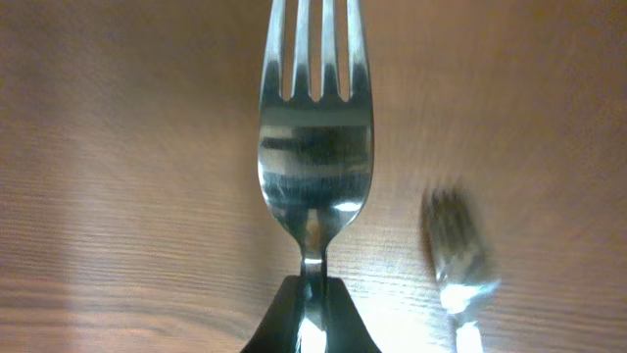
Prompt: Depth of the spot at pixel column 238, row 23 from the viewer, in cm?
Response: roughly 15.0cm

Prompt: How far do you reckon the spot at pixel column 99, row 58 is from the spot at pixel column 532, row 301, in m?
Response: roughly 0.259m

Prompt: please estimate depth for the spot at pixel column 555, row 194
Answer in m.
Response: roughly 0.167m

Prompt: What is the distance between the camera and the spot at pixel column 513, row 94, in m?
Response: roughly 0.159m

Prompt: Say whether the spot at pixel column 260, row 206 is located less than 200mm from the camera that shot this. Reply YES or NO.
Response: YES

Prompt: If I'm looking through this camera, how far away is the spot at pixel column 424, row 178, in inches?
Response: roughly 6.4in

